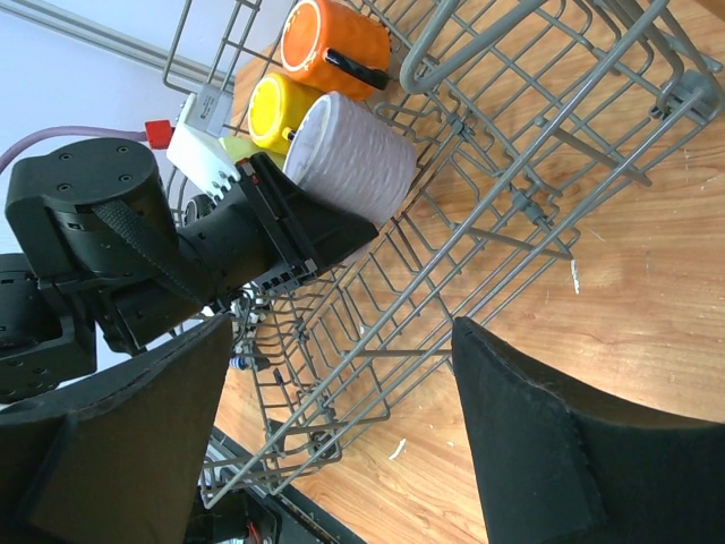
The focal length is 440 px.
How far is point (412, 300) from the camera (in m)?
0.454
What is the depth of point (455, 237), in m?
0.225
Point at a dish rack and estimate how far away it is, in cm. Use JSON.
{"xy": [522, 84], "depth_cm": 37.0}
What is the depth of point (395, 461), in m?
0.455
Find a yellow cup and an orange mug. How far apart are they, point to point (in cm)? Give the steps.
Yellow cup: at (280, 101), depth ≈ 46.7 cm
Orange mug: at (335, 50), depth ≈ 42.8 cm
Offset across the image ≈ 7.0 cm
Depth offset = 46.7 - 42.8 = 3.9 cm
Distance = √(offset across the image² + depth offset²) = √(7.0² + 3.9²) = 8.0 cm
